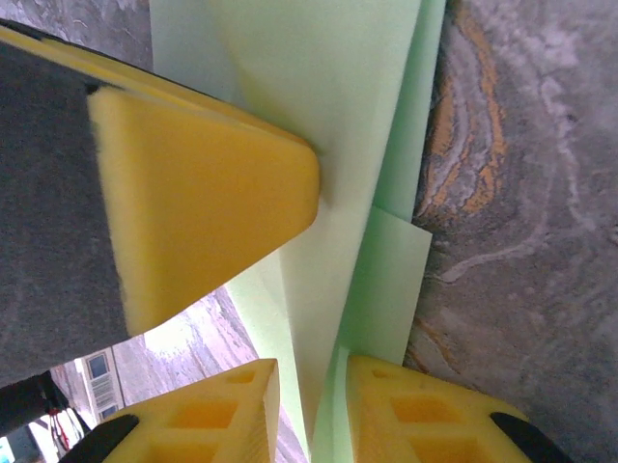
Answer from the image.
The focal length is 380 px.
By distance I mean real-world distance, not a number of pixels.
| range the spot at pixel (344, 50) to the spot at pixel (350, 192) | 27 mm |
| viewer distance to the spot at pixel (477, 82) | 60 mm |
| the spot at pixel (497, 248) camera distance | 64 mm |
